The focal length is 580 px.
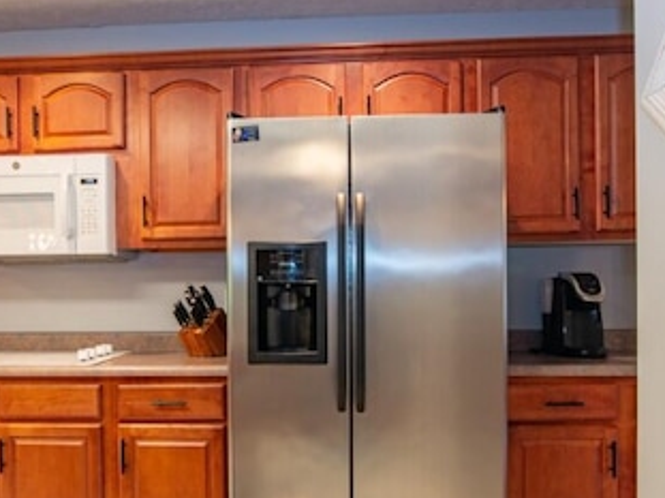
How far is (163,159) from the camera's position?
2.51m

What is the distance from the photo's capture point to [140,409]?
2.14m

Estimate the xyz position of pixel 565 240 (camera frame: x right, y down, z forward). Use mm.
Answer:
(969, -24, 2574)

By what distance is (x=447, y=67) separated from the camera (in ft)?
8.40

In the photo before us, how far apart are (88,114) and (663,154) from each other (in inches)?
86.6

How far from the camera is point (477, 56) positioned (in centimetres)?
256

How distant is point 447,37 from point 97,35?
5.48ft

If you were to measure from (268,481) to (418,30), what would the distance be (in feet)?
6.98

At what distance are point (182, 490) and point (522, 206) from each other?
5.88 ft

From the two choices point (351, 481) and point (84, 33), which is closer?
point (351, 481)

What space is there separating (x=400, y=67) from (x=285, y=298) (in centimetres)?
115

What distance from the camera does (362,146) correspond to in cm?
205

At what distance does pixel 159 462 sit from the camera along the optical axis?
212 cm

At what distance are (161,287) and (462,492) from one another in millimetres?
1620

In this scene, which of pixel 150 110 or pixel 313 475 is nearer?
pixel 313 475

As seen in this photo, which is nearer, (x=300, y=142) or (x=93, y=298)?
(x=300, y=142)

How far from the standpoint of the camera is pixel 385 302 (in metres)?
2.02

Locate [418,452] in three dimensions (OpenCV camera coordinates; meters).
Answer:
(0.29, 0.71, 2.00)

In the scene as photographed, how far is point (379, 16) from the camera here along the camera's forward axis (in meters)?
2.84

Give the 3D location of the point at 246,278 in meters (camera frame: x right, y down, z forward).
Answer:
(-0.31, 0.11, 2.01)

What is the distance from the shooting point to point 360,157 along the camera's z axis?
6.74 ft
